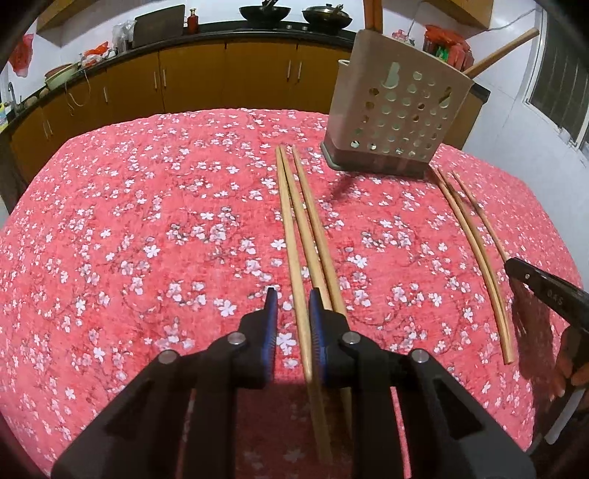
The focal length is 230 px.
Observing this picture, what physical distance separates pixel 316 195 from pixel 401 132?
0.111 meters

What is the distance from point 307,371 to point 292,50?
51.93 inches

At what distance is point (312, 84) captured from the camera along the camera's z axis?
1.064 m

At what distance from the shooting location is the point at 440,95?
148 mm

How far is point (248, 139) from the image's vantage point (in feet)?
0.778

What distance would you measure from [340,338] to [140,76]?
4.843ft

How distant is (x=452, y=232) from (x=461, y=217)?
3.4 cm

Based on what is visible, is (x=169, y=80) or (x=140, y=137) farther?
(x=169, y=80)

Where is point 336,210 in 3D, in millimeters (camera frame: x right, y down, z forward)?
(35, -24, 181)

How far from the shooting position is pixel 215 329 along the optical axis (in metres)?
0.113

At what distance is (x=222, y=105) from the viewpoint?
108.7cm

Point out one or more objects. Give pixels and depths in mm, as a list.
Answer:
- floral red tablecloth (129,240): 138 mm

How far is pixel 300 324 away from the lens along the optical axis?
120 mm

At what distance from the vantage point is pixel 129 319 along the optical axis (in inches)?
4.12

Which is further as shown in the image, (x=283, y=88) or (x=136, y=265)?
(x=283, y=88)

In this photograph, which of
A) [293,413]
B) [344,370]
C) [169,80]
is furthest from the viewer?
[169,80]

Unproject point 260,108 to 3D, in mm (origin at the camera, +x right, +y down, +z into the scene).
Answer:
(-195, -768, 1146)

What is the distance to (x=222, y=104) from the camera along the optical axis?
3.557ft
